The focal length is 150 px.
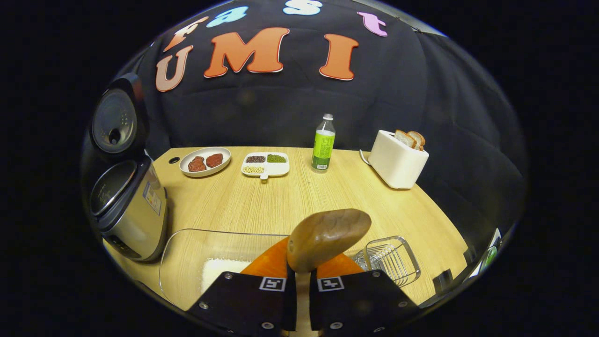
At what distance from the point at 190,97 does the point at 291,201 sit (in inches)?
30.53

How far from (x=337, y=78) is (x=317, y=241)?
0.75 meters

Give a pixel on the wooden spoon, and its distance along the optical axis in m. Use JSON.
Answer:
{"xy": [327, 238], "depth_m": 0.070}

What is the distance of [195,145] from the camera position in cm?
71.0

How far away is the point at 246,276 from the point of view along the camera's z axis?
66 mm

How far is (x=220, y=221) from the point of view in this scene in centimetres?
29.7

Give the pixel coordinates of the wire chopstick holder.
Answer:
[390,260]

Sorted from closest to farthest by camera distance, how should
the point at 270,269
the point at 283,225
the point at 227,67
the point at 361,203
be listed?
the point at 270,269, the point at 283,225, the point at 361,203, the point at 227,67

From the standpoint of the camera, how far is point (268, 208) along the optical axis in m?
0.36

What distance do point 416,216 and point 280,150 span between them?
0.64m

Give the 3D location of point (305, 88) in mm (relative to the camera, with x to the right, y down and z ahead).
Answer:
(22, -437, 592)

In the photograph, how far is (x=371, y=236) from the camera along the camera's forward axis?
0.29m

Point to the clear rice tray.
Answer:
(187, 262)

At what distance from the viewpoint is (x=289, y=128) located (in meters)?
0.73

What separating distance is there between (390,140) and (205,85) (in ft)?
2.86

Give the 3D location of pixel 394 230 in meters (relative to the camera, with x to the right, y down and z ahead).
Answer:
(0.235, 0.168, 0.299)

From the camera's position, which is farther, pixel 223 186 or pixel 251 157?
pixel 251 157

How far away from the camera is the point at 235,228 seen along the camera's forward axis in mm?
288

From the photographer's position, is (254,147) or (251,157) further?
(254,147)

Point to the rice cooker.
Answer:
[128,206]

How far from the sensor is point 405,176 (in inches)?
16.70
